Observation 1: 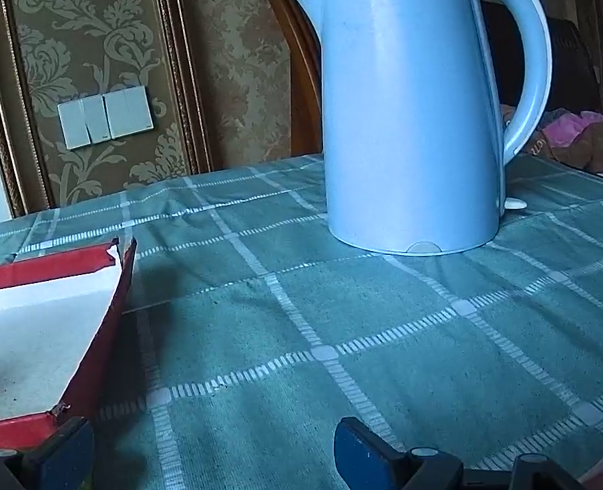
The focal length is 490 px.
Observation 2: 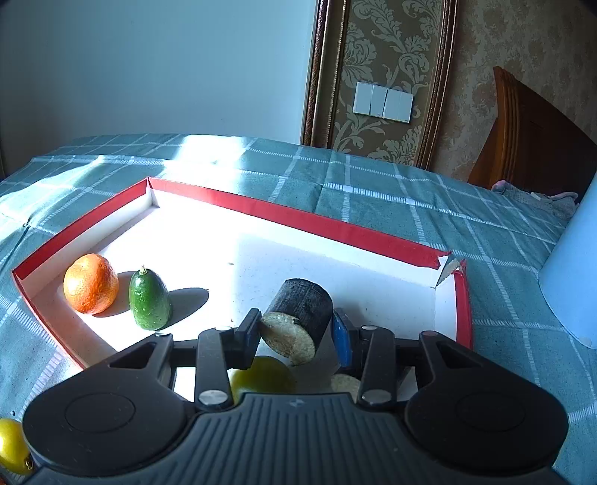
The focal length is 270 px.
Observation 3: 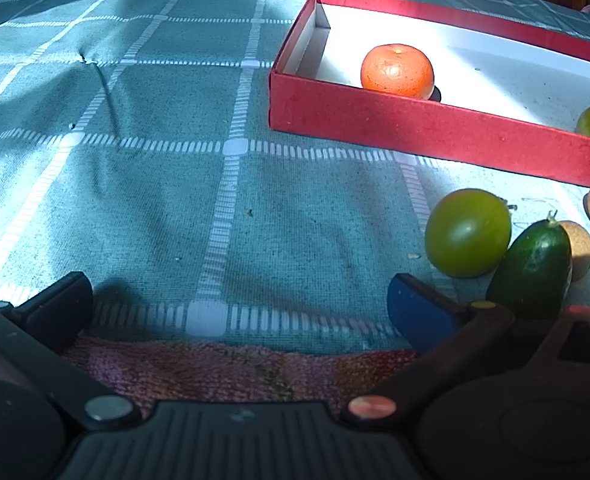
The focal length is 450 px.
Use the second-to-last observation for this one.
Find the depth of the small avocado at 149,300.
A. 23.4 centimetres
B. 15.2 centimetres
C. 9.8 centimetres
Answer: B. 15.2 centimetres
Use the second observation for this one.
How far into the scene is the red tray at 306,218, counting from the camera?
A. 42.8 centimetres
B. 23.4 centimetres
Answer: B. 23.4 centimetres
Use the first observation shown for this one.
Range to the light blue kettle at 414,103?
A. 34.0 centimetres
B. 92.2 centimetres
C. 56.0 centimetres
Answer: A. 34.0 centimetres
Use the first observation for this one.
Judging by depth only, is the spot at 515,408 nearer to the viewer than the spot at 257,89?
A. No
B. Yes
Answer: B. Yes
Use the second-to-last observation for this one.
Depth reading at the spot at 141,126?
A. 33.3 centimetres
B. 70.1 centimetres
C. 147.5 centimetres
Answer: B. 70.1 centimetres
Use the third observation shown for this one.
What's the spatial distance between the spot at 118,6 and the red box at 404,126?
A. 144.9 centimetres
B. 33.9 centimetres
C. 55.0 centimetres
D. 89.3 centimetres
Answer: B. 33.9 centimetres
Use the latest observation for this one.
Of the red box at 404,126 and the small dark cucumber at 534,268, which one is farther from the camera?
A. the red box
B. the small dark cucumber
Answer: A. the red box
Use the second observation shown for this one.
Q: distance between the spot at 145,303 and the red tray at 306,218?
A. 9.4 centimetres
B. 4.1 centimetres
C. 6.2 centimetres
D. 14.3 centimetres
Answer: D. 14.3 centimetres
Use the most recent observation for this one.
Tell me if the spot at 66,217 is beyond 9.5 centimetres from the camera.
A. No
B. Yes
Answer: B. Yes
